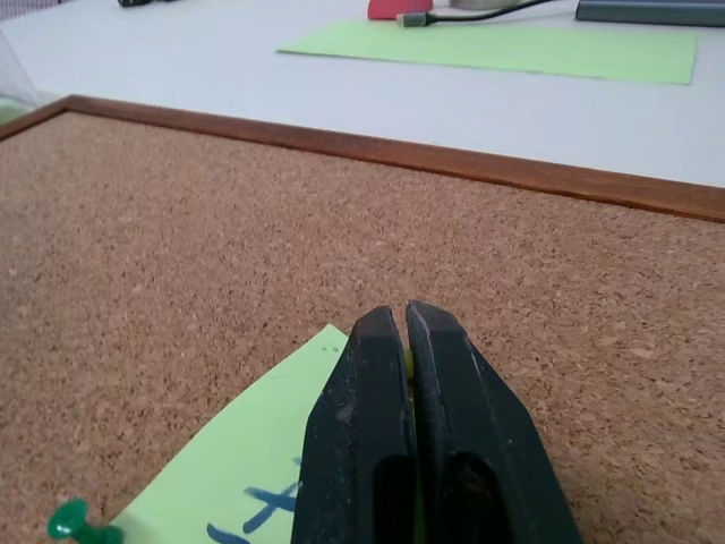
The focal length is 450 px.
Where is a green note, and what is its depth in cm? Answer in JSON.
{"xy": [653, 57], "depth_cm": 27.9}
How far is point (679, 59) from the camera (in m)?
0.272
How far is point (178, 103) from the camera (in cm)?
28.7
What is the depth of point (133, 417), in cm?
10.6
